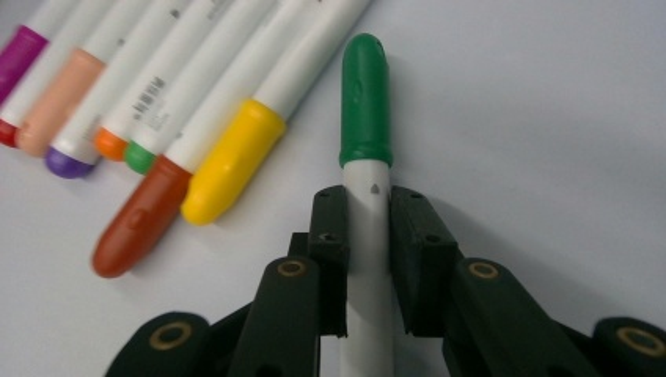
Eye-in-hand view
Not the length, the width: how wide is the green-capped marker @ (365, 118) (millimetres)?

13

